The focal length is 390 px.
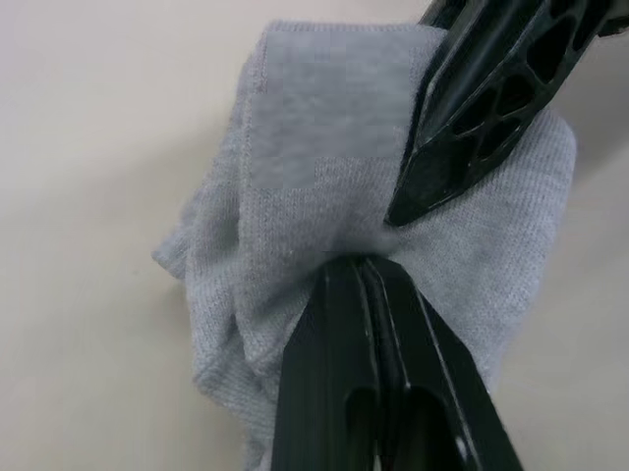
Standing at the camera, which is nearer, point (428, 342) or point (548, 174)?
point (428, 342)

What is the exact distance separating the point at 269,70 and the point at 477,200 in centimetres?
5.6

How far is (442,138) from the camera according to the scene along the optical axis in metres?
0.08

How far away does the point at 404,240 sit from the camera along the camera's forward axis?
0.09 m

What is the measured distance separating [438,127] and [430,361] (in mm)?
45

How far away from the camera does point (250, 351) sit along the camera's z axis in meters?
0.08

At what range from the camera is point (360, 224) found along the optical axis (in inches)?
3.25

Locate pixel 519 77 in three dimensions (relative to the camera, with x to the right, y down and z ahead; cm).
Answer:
(4.3, -3.3, 8.0)

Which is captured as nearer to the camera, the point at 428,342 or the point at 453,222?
the point at 428,342

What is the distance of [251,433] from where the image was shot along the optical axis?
87 mm

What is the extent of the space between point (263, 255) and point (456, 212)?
4.7 cm

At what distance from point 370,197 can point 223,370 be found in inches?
1.94

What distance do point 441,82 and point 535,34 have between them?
0.02 m

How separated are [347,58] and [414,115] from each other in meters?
0.02

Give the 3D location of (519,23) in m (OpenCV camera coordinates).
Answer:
(0.041, -0.042, 0.076)

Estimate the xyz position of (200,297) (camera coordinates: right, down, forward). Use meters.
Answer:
(-0.026, 0.014, 0.087)

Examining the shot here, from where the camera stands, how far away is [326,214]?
0.08 meters

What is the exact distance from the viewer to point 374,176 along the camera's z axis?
0.258ft

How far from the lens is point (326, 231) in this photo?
7.8 centimetres

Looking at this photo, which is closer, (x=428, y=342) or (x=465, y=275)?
(x=428, y=342)

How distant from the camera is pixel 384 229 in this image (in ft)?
0.29
